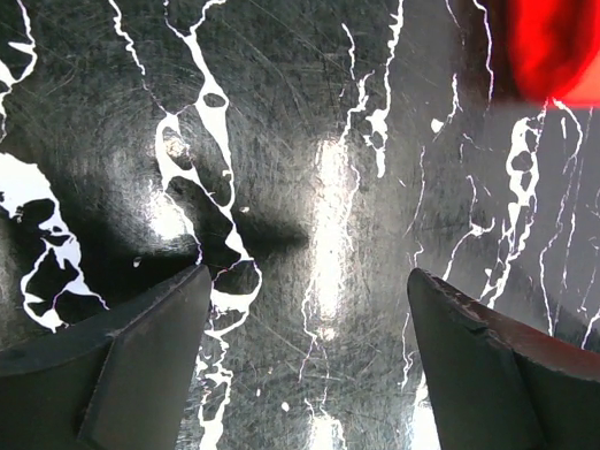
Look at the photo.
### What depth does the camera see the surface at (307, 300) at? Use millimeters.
176 millimeters.

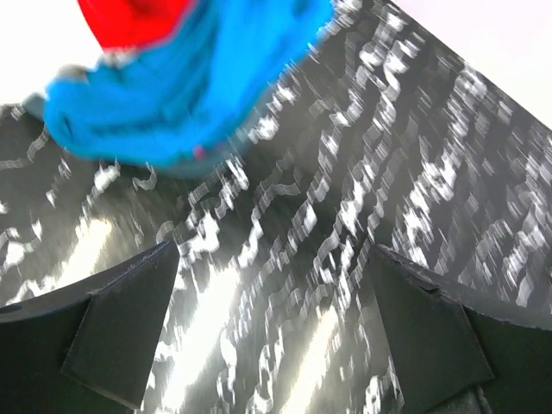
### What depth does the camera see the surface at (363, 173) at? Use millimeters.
459 millimeters.

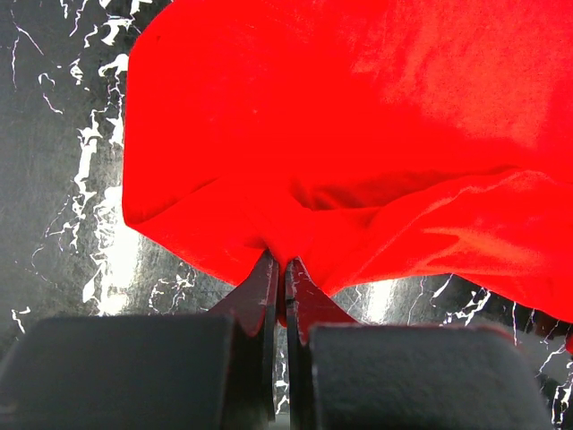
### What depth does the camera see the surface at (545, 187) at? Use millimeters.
272 millimeters.

